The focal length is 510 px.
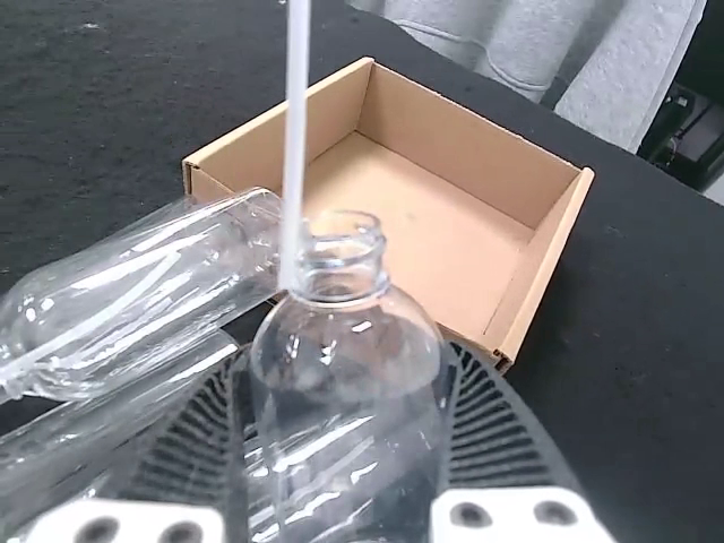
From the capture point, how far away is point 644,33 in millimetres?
579

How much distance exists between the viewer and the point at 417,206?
327mm

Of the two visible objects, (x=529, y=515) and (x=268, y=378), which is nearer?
(x=529, y=515)

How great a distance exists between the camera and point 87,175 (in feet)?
0.910

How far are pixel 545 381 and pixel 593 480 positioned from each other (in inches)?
1.88

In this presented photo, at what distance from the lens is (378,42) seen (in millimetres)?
467

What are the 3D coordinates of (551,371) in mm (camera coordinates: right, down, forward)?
(99, 53, 259)

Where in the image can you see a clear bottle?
[339,362]

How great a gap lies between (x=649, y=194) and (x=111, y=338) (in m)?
0.401

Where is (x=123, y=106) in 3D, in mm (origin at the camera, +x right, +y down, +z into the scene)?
(-144, -98, 320)

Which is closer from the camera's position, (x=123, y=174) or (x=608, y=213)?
(x=123, y=174)

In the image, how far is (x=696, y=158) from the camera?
1.623 metres

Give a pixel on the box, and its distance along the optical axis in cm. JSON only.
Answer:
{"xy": [453, 192], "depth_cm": 34.9}

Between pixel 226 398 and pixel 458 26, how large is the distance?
2.188 feet

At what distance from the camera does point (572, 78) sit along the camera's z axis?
2.221 ft

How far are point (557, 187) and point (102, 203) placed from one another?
266 mm

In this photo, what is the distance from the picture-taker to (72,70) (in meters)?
0.333

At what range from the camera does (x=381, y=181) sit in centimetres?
33.8

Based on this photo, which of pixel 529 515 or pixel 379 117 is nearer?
pixel 529 515
